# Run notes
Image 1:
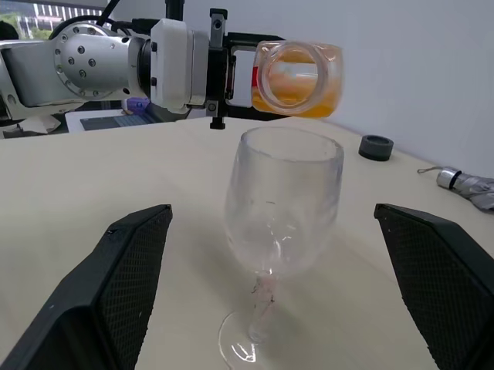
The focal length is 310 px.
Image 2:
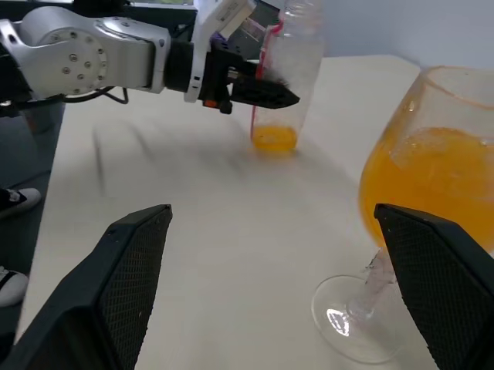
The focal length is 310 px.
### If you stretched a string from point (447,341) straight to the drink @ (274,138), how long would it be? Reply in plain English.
Straight line: 32.6 centimetres.

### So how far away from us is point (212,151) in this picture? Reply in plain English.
About 38.0 centimetres.

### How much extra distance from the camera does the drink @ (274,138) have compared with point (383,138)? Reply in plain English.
Depth difference is 22.3 centimetres.

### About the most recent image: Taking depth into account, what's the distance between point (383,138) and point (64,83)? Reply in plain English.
I'd say 26.2 centimetres.

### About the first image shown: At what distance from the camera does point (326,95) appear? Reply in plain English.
Estimated at 20.0 centimetres.

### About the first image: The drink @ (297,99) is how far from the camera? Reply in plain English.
It's 20.2 centimetres away.

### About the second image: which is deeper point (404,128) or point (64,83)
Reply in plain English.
Looks like point (64,83).

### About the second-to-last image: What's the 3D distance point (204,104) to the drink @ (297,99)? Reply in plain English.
About 7.4 centimetres, straight-line.

